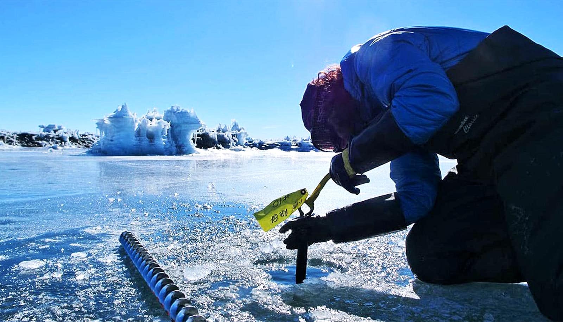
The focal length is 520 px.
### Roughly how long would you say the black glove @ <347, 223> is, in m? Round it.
Best guess, 0.3 metres.

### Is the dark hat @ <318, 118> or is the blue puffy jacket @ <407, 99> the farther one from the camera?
It's the dark hat.

